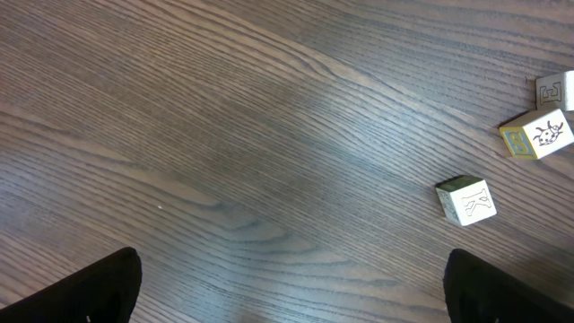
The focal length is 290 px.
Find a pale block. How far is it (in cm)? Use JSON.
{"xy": [554, 85], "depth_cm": 23.1}
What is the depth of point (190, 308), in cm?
28.6
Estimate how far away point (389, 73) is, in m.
0.258
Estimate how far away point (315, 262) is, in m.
0.275
